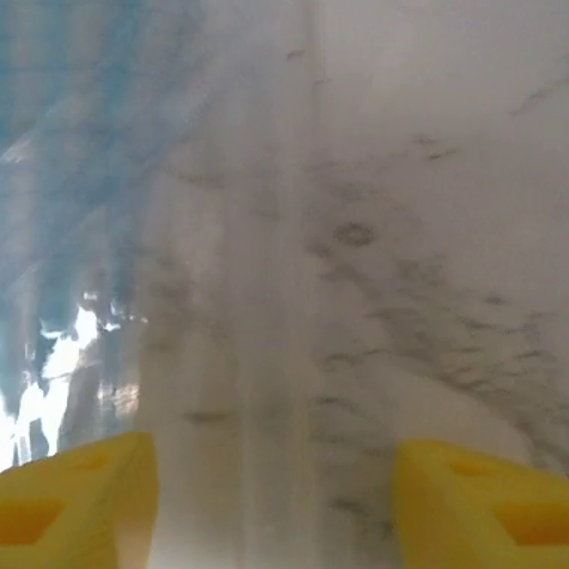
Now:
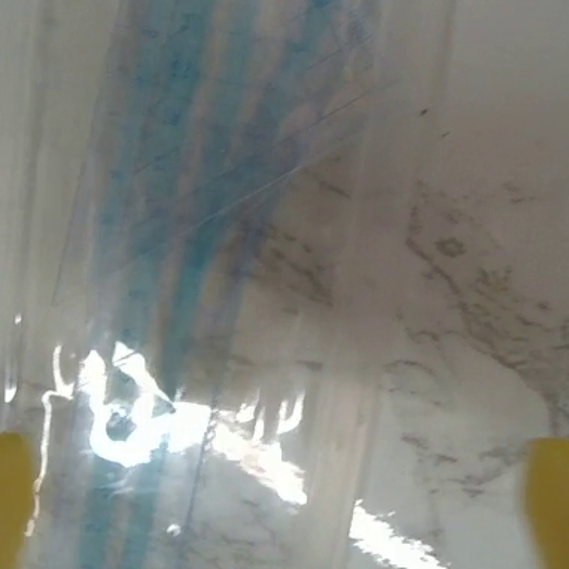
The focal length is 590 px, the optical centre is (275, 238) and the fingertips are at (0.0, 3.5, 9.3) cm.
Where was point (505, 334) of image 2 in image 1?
[449, 345]
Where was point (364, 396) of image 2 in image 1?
[278, 453]
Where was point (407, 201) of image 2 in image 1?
[290, 181]
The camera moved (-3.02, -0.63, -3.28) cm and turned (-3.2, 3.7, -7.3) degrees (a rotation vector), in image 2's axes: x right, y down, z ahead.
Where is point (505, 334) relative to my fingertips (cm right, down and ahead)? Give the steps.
Same point in image 1: (449, 345)
Lens distortion: small
Without the rotation = (449, 345) rotated by (3.2, -3.7, 7.3) degrees = (395, 328)
Disparity in x = 395 - 505 = -110 px
Pixels from centre = 395 - 275 = 120 px
Depth = (focal length * move right - pixels from centre * move ahead) / disparity = (590 * (-3.02) - 120 * (-3.28)) / (-110) = (-1781.8 - (-393.6)) / (-110) = -1388.2 / (-110) = 12.6 cm
Right of the camera = (x - centre x) * depth / focal length = (505 - 275) * 12.6 / 590 = 4.9 cm
Down from the camera = (y - centre y) * depth / focal length = (334 - 238) * 12.6 / 590 = 2.1 cm
From the fingertips = (right, down, depth) - fingertips = (4.9, 2.1, 12.6) - (0.0, 3.5, 9.3) = (4.9, -1.4, 3.3) cm
Between the fingers? no
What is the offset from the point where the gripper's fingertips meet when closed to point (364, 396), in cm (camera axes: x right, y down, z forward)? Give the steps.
Same point in image 1: (278, 453)
Lens distortion: small
Without the rotation = (278, 453) rotated by (3.2, -3.7, 7.3) degrees = (215, 413)
Disparity in x = 215 - 364 = -149 px
Pixels from centre = 215 - 275 = -60 px
Depth = (focal length * move right - pixels from centre * move ahead) / disparity = (590 * (-3.02) - (-60) * (-3.28)) / (-149) = (-1781.8 - 196.8) / (-149) = -1978.6 / (-149) = 13.3 cm
Right of the camera = (x - centre x) * depth / focal length = (364 - 275) * 13.3 / 590 = 2.0 cm
Down from the camera = (y - centre y) * depth / focal length = (396 - 238) * 13.3 / 590 = 3.6 cm
From the fingertips = (right, down, depth) - fingertips = (2.0, 3.6, 13.3) - (0.0, 3.5, 9.3) = (2.0, 0.1, 4.0) cm
Between the fingers? no
